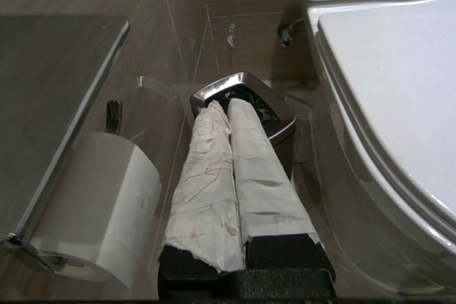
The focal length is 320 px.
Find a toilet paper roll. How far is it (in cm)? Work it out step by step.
Pixel: (94, 223)
Edges: (76, 277), (122, 137)
Apparent span = sqrt((122 - 76)**2 + (277 - 137)**2) = 147 px
True span ~ 11.4 cm
Distance = focal length * true span / apparent span = 320 * 11.4 / 147 = 24.8 cm
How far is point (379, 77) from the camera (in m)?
0.497
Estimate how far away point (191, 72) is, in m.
0.793
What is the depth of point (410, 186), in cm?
38.1
